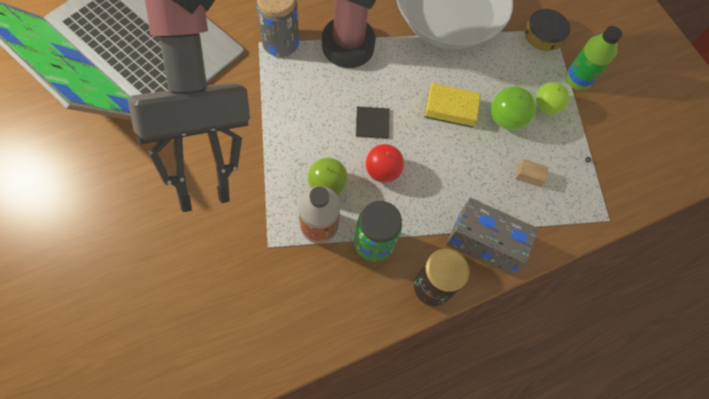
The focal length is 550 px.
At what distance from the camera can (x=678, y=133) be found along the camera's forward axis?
1.082m

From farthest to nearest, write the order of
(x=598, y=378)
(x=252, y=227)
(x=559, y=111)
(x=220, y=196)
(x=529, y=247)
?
(x=598, y=378) → (x=559, y=111) → (x=252, y=227) → (x=529, y=247) → (x=220, y=196)

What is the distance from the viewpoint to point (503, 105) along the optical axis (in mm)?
1003

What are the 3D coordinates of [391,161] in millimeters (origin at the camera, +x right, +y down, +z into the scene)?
(63, -65, 948)

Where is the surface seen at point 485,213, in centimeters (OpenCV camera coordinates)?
(21.6, 2.3, 90.7)

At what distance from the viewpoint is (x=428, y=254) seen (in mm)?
958

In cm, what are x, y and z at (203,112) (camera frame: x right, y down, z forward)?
(-17.1, -9.8, 62.6)

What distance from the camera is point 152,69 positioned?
3.442ft

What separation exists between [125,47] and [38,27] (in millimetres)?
148

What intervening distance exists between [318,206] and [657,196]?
2.125ft

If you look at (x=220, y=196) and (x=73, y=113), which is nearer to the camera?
(x=220, y=196)

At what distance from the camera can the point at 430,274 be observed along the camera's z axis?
819 millimetres

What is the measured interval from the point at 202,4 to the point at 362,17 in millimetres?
452

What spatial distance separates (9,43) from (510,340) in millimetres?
1551

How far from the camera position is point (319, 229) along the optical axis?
87.8 centimetres

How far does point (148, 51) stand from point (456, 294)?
2.411ft

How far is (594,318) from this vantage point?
1.816 metres

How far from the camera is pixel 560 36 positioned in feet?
3.632

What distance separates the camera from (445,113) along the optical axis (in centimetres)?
102.9

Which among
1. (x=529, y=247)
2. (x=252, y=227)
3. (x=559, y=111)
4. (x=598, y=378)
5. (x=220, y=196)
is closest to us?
(x=220, y=196)

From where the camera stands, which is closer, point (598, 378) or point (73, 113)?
point (73, 113)

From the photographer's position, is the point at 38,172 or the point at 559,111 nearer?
the point at 38,172

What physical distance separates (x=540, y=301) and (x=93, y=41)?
4.924 ft
